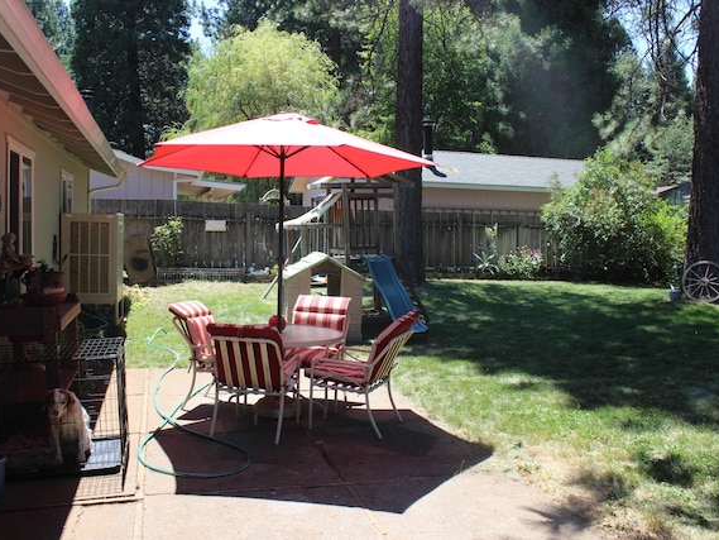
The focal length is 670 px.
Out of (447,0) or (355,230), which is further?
(447,0)

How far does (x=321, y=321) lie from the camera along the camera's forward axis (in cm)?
646

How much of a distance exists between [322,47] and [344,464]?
34.1 metres

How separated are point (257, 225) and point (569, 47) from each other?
2135cm

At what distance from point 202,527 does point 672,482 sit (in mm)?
2793

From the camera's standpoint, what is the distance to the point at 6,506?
3.60 meters

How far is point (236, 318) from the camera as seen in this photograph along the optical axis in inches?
405

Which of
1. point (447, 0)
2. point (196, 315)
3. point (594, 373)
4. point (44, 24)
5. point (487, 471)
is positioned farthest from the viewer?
point (44, 24)

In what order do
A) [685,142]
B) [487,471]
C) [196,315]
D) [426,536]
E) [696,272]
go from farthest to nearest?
[685,142]
[696,272]
[196,315]
[487,471]
[426,536]

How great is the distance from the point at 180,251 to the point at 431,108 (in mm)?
19677

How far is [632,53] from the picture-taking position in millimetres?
23954

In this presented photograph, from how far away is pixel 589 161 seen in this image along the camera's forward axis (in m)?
16.4

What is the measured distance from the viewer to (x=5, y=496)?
147 inches

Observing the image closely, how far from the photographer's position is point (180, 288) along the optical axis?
546 inches

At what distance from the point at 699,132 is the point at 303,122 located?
23.4ft

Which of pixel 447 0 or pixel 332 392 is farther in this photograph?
pixel 447 0

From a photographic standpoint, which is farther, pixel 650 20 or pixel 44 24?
pixel 44 24

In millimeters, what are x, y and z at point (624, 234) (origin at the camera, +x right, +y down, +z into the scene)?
(6049, -807, 15474)

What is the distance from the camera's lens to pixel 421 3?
1178 centimetres

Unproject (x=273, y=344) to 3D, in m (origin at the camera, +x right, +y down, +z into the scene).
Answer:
(-0.61, 0.53, 4.74)

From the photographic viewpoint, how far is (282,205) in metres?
5.97

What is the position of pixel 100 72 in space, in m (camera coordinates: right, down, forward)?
(-13.53, -10.30, 35.01)

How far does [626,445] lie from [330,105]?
22.2 meters
